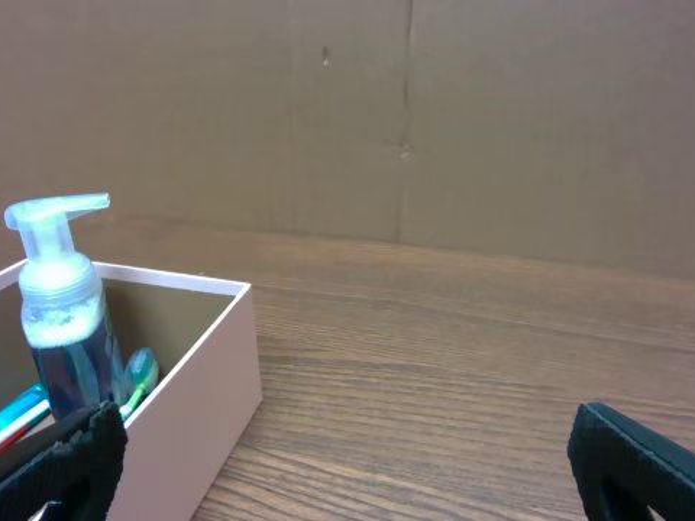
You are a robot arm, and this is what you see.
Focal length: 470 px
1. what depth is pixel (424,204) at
Roughly 61.5 cm from the viewpoint.
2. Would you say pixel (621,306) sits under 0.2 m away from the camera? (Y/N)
N
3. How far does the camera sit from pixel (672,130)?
51.0 cm, roughly.
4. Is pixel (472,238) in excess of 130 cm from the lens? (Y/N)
N
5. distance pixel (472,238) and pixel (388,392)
About 30.4 cm.
